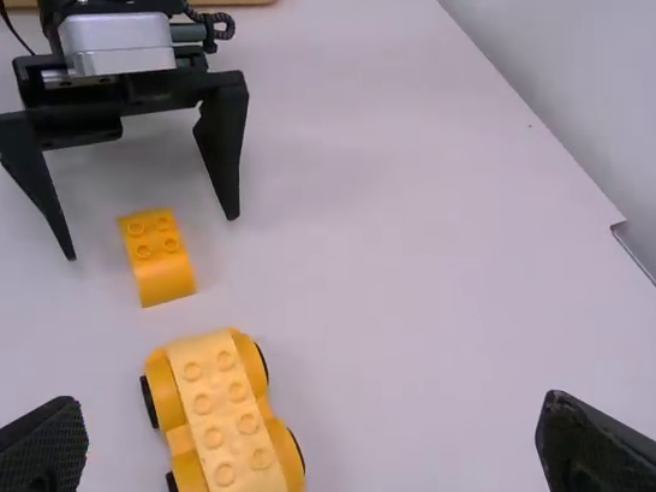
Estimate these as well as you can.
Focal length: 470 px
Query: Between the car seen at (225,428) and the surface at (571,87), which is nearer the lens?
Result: car seen at (225,428)
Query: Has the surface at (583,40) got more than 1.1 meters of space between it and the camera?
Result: No
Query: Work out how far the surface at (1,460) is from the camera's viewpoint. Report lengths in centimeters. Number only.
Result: 6.8
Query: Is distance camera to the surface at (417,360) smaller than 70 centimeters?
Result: Yes
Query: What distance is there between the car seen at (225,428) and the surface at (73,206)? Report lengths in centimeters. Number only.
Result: 17.8
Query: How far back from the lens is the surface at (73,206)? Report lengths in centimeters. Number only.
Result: 29.0
